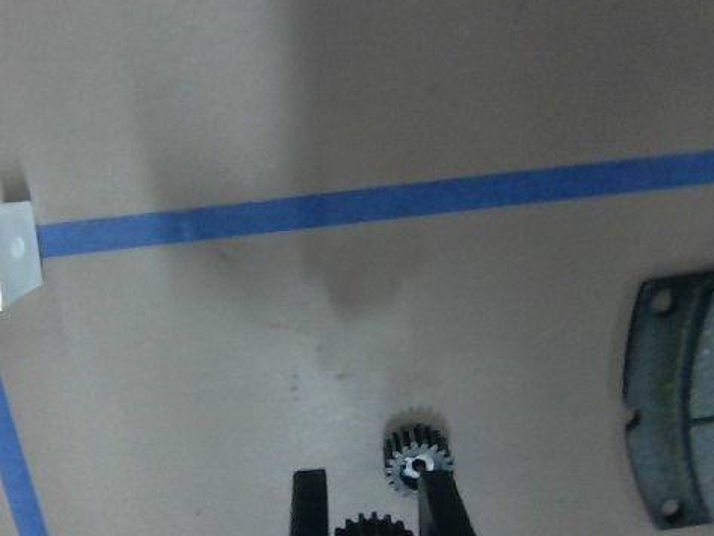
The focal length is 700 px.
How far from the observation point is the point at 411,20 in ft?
0.61

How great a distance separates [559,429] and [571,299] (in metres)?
0.04

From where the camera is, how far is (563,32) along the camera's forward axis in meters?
0.19

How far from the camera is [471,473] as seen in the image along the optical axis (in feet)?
0.76

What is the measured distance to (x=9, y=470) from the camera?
0.22 m

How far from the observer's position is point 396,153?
0.646ft

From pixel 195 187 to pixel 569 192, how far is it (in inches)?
4.20

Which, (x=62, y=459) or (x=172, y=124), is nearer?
(x=172, y=124)

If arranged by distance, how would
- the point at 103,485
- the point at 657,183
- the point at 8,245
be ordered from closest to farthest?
the point at 8,245, the point at 657,183, the point at 103,485

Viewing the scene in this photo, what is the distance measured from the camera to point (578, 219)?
206 mm

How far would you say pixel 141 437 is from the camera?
0.724 ft

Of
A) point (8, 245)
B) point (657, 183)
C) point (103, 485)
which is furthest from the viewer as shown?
point (103, 485)

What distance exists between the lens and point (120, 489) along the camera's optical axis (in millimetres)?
226

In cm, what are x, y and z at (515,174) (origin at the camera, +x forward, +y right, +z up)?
(20.1, 4.5, 2.6)

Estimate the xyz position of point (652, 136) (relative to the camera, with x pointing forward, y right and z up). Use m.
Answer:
(0.199, 0.082, 0.037)

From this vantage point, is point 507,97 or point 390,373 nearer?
point 507,97

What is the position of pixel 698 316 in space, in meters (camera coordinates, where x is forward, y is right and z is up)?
(0.210, 0.099, -0.014)

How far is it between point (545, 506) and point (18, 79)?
0.21m

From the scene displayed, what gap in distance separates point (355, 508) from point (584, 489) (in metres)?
0.08

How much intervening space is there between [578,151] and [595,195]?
0.046ft

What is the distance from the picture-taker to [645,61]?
0.633 ft

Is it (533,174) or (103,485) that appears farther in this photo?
(103,485)

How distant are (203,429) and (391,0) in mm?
140
